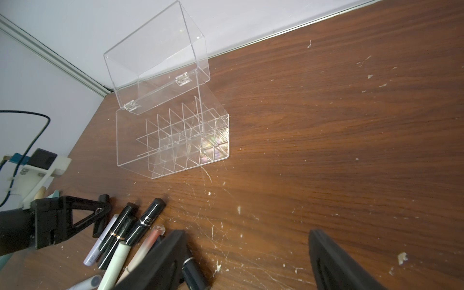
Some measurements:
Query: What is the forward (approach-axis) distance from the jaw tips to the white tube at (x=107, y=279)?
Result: 0.072m
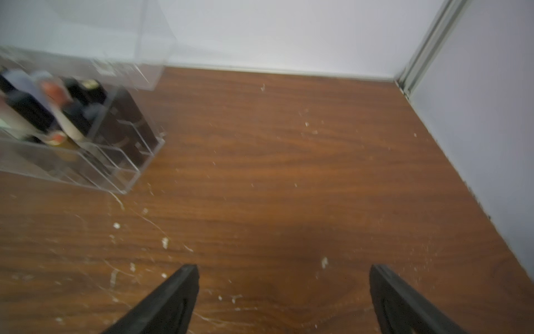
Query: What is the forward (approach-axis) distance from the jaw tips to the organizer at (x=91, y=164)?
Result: 0.120m
